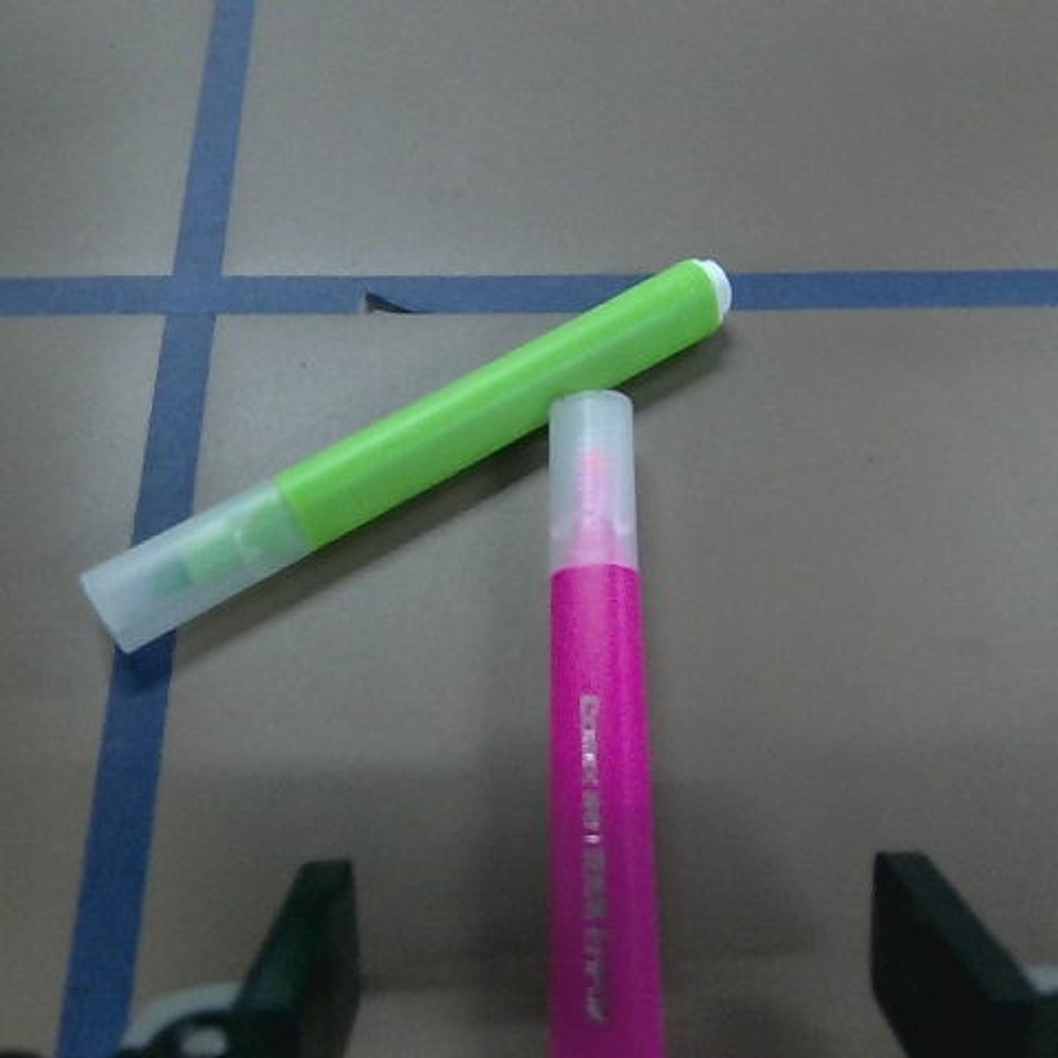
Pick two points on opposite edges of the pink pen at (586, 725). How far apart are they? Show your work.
Physical size ≈ 1.5 cm
Opposite edges: (552, 725), (646, 725)
Apparent size = 646 - 552 = 94 px
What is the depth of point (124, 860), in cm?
16.1
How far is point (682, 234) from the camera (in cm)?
22.7
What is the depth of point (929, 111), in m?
0.25
